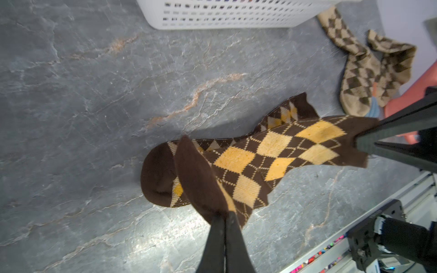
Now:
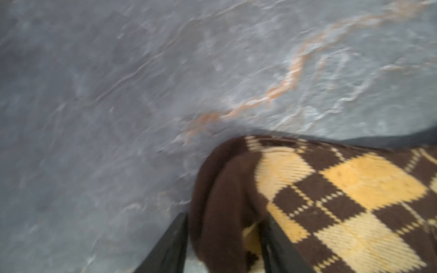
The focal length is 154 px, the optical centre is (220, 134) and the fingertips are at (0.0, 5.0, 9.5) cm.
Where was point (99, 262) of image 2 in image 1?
[94, 202]
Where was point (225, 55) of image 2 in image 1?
[164, 91]
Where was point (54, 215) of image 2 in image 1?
[64, 177]
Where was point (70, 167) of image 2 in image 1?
[78, 147]
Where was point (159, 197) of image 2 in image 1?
[132, 159]
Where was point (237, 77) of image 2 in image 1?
[170, 101]
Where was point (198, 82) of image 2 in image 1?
[151, 103]
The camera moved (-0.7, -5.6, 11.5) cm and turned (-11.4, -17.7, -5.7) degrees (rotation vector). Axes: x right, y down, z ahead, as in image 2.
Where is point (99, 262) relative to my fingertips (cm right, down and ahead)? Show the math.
Match in image 1: (94, 202)
Lens distortion: small
Corrected for the turn = (94, 202) rotated by (11.4, 17.7, 5.7) degrees = (160, 152)
Disparity in y = 152 - 262 = -110 px
Pixels from centre = 152 - 134 = 18 px
Depth = (focal length * move down - pixels from centre * move ahead) / disparity = (154 * (-5.6) - 18 * 11.5) / (-110) = (-862.4 - 207) / (-110) = -1069.4 / (-110) = 9.7 cm
Right of the camera ~ -7.7 cm
Down from the camera ~ 7.6 cm
From the fingertips = (right, down, depth) - fingertips = (-7.7, 7.6, 9.7) - (0.0, 5.0, 9.5) = (-7.7, 2.6, 0.2) cm
Between the fingers? no
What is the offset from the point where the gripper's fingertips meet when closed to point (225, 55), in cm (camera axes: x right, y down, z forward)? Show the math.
Match in image 1: (164, 91)
Lens distortion: small
Corrected for the turn = (164, 91) rotated by (11.4, 17.7, 5.7) degrees = (218, 56)
Disparity in x = 218 - 225 = -7 px, too small to triangulate
Estimated depth ~ 9.1 cm
Right of the camera ~ 0.3 cm
Down from the camera ~ -4.4 cm
From the fingertips = (right, down, depth) - fingertips = (0.3, -4.4, 9.1) - (0.0, 5.0, 9.5) = (0.3, -9.4, -0.4) cm
Between the fingers? no
